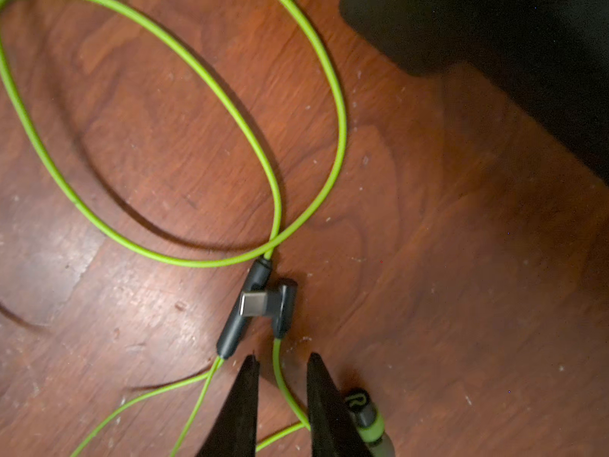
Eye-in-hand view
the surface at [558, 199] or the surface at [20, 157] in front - the surface at [20, 157]
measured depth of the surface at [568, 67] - 93mm
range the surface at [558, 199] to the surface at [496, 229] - 24mm
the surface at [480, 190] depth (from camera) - 97mm
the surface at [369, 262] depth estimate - 97mm
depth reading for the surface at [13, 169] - 76mm
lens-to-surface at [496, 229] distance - 100mm
